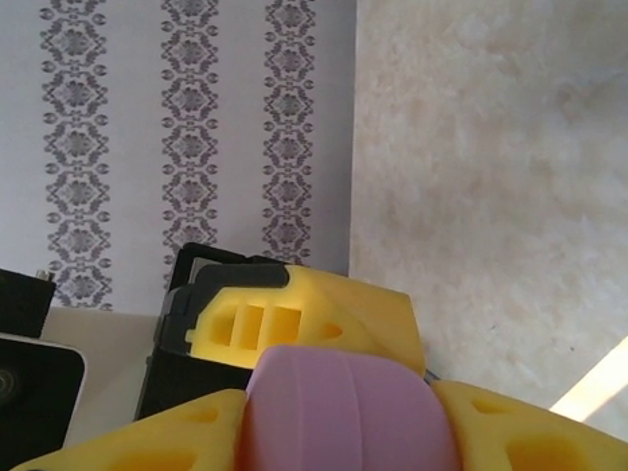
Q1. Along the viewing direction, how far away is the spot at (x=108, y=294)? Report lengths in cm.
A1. Along the camera's viewing axis, the spot at (x=108, y=294) is 70 centimetres out.

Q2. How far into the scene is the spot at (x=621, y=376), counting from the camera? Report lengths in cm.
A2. The spot at (x=621, y=376) has a depth from the camera of 32 centimetres.

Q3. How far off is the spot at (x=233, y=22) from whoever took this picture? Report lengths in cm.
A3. The spot at (x=233, y=22) lies at roughly 69 centimetres from the camera.

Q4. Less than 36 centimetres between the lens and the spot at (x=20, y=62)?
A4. No.

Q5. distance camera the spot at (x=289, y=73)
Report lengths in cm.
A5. The distance from the camera to the spot at (x=289, y=73) is 72 centimetres.

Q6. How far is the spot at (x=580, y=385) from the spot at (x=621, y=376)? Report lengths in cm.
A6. Taking depth into account, the spot at (x=580, y=385) and the spot at (x=621, y=376) are 4 centimetres apart.

